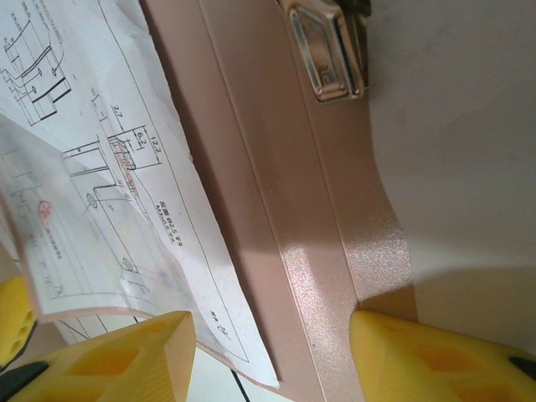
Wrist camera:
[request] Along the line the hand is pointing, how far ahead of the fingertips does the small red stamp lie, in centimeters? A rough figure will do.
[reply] 14cm
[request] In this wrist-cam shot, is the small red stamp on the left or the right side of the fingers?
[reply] left
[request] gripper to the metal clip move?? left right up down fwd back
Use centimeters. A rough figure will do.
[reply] right by 1cm / up by 7cm / back by 0cm
